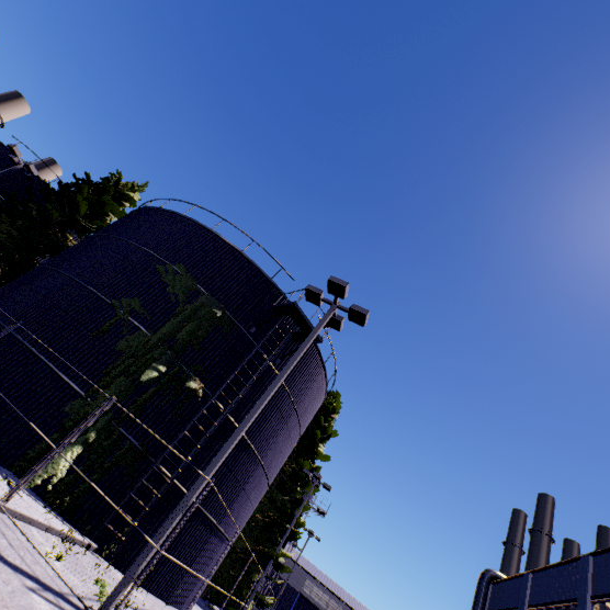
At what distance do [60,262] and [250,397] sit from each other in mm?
11244

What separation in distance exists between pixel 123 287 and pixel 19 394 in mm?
5320

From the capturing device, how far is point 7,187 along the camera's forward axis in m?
24.3

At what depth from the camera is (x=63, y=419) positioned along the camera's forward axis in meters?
11.9

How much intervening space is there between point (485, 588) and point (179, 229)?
41092mm

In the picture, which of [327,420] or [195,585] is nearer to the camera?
[195,585]

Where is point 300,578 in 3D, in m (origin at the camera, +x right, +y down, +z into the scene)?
(-0.83, 40.15, 53.68)

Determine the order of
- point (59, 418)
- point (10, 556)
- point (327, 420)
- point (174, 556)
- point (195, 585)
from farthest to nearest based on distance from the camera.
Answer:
point (327, 420) → point (195, 585) → point (174, 556) → point (59, 418) → point (10, 556)

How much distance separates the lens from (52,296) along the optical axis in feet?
47.1

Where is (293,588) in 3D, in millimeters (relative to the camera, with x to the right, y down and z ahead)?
(-1773, 40996, 52926)

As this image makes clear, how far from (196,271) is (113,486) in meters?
9.03

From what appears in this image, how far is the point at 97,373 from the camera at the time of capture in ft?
42.2

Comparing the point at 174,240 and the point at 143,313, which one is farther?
the point at 174,240

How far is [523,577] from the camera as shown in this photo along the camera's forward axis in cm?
2978

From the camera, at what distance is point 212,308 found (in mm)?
15725

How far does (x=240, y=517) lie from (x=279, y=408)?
5.26m

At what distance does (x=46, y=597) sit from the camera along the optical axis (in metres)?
6.20

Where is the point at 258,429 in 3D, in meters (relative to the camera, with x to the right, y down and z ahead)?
(-2.19, 5.76, 16.52)

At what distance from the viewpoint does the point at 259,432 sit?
54.5ft

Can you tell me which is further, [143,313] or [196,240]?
[196,240]

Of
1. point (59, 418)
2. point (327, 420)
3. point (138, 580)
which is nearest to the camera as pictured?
point (138, 580)

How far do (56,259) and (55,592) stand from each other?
15.1 m

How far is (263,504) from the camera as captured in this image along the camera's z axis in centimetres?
2661
